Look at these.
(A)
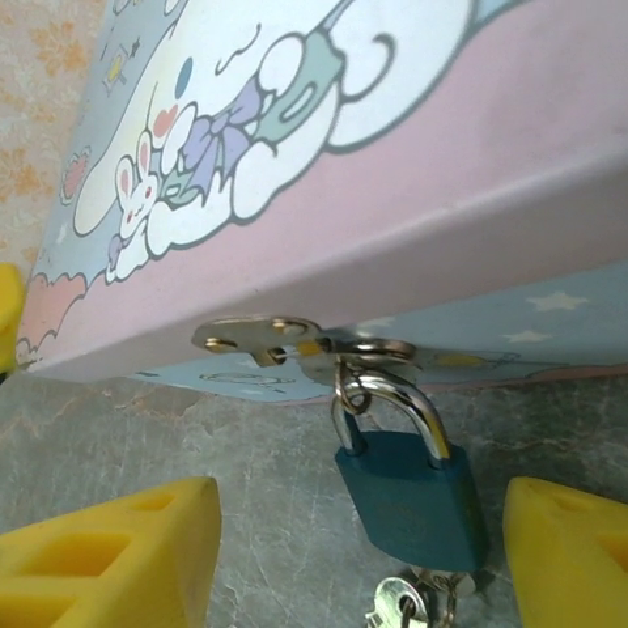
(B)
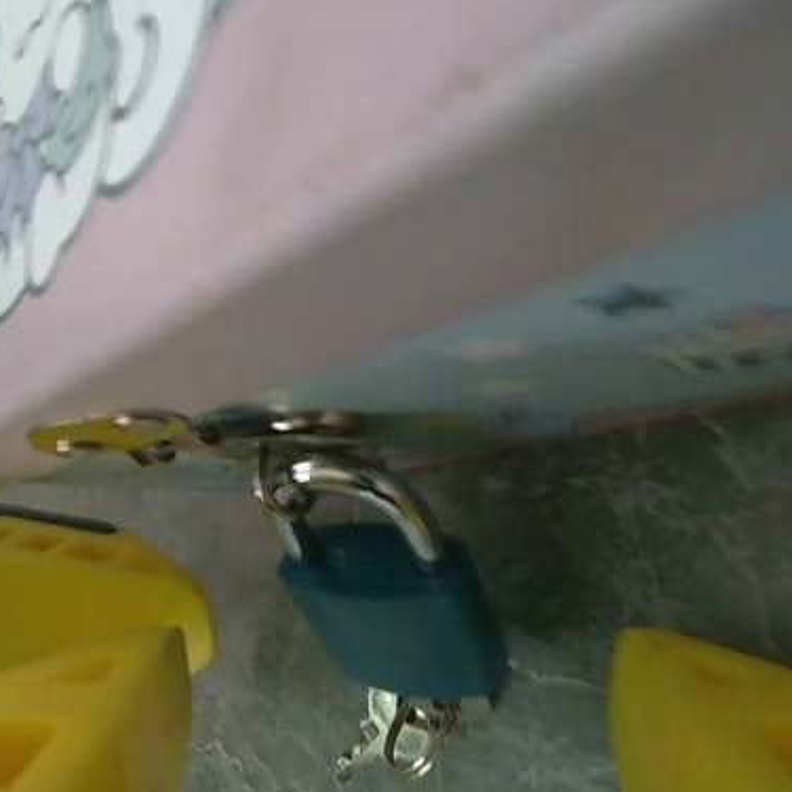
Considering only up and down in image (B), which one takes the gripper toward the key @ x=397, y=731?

down

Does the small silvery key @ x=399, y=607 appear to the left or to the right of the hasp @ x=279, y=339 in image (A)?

right

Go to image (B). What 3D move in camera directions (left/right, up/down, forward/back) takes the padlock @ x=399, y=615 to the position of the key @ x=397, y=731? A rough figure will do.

0 cm left, 3 cm down, 4 cm forward

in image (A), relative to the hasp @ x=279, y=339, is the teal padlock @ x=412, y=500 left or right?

right

